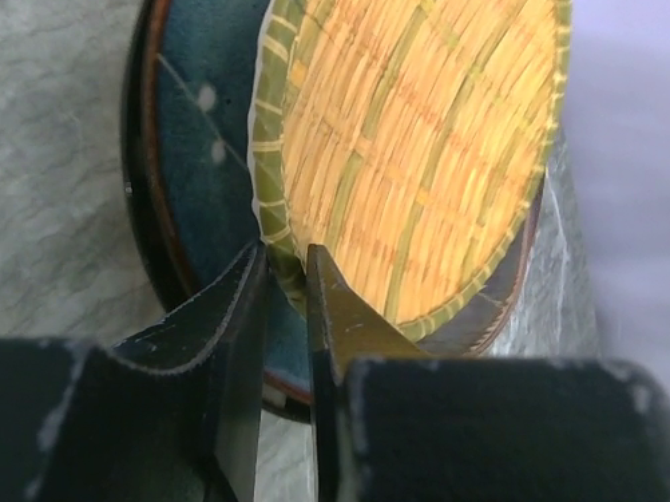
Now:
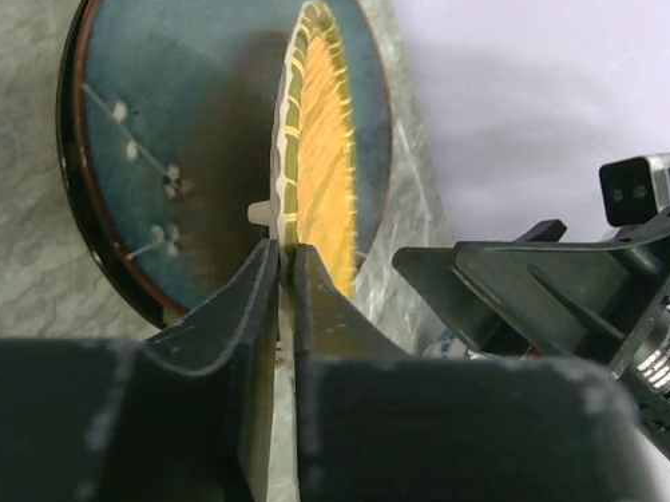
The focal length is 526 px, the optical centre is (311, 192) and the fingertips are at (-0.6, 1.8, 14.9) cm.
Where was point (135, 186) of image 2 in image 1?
[219, 200]
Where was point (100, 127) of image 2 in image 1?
[178, 117]
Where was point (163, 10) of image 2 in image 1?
out of view
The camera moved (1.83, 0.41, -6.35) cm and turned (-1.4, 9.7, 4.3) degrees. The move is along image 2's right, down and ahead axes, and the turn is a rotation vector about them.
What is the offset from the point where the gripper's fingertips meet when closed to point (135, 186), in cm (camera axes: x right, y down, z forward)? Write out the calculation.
Match in image 1: (219, 200)
Lens distortion: small
With the camera's turn undone = (219, 200) rotated by (1.4, -9.7, -4.3) degrees = (124, 198)
Parallax in y = 198 - 186 = 12 px
Pixels from centre = 198 - 192 = 6 px
Depth = (focal length * move down - pixels from centre * move ahead) / parallax = (526 * 0.41 - 6 * (-6.35)) / 12 = (215.66 - (-38.1)) / 12 = 253.76 / 12 = 21.1 cm
Right of the camera = (x - centre x) * depth / focal length = (135 - 311) * 21.1 / 526 = -7.1 cm
Down from the camera = (y - centre y) * depth / focal length = (186 - 192) * 21.1 / 526 = -0.2 cm
Offset = (right, down, depth) - fingertips = (-7.1, -0.2, 21.1) - (-0.6, 1.8, 14.9) = (-6.5, -2.0, 6.2) cm
Would closing now pinch that exact spot? no
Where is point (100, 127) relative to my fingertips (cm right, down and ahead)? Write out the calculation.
Match in image 1: (178, 117)
Lens distortion: small
With the camera's turn undone = (178, 117) rotated by (1.4, -9.7, -4.3) degrees = (71, 113)
Parallax in x = 71 - 100 = -29 px
Pixels from centre = 71 - 311 = -240 px
Depth = (focal length * move right - pixels from centre * move ahead) / parallax = (526 * 1.83 - (-240) * (-6.35)) / (-29) = (962.58 - 1524) / (-29) = -561.42 / (-29) = 19.4 cm
Right of the camera = (x - centre x) * depth / focal length = (100 - 311) * 19.4 / 526 = -7.8 cm
Down from the camera = (y - centre y) * depth / focal length = (127 - 192) * 19.4 / 526 = -2.4 cm
Offset = (right, down, depth) - fingertips = (-7.8, -2.4, 19.4) - (-0.6, 1.8, 14.9) = (-7.2, -4.2, 4.5) cm
Would closing now pinch that exact spot? no
